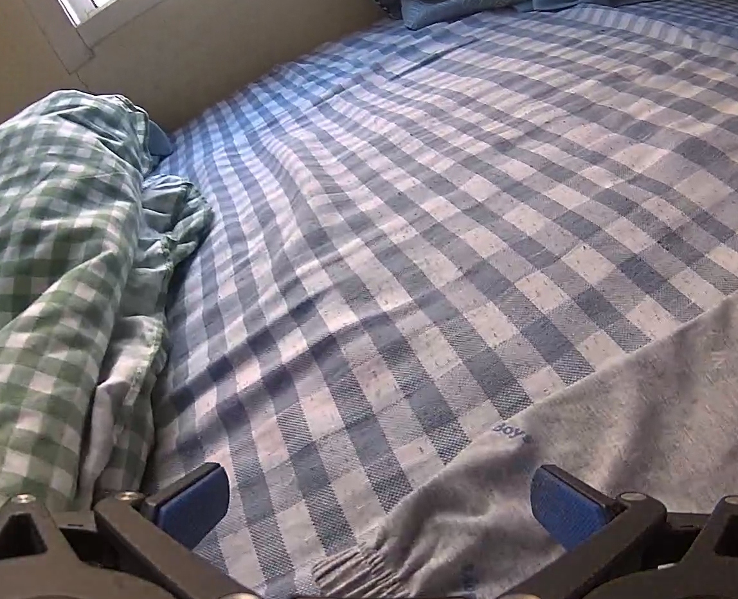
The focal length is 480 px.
I want to know how far pixel (x=170, y=60) is from the camera. Answer in a sentence. From where the picture was taken, pixel (x=170, y=60) is about 0.722 m away.
Estimate how far from the lens pixel (x=601, y=34) is. Answer in a sentence. The range from the camera to pixel (x=601, y=34) is 0.446 m.
how far pixel (x=326, y=139) from pixel (x=288, y=517)
Answer in a sentence. The 3D distance between pixel (x=326, y=139) and pixel (x=288, y=517) comes to 0.358 m.
How far is pixel (x=288, y=517) from me, looking through this camera? Answer in a sentence. Pixel (x=288, y=517) appears at a camera distance of 0.184 m.
Estimate how far from the lens pixel (x=106, y=221) is. Answer in a sentence. The range from the camera to pixel (x=106, y=221) is 0.281 m.
For this image, is the camera closer to pixel (x=413, y=44) or not, when compared with pixel (x=326, y=139)? Nope
